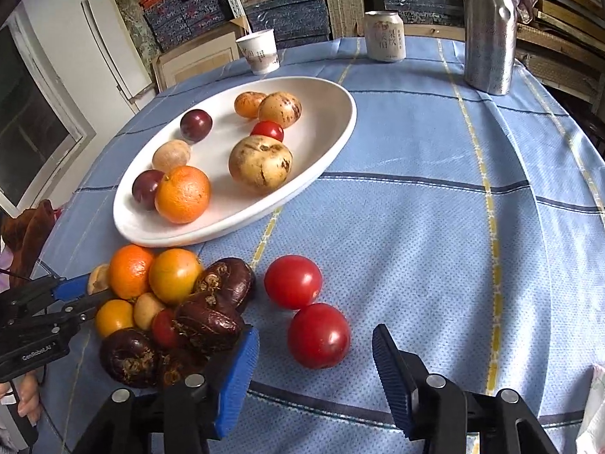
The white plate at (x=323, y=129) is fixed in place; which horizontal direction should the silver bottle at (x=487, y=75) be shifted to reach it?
left
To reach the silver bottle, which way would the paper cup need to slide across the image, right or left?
right
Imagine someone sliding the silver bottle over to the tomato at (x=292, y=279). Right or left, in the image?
left
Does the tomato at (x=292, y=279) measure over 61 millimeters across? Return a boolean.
False
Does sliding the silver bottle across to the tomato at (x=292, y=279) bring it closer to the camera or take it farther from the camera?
closer
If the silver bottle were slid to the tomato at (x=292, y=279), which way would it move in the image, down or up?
down
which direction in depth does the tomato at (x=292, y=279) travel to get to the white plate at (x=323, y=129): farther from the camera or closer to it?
farther
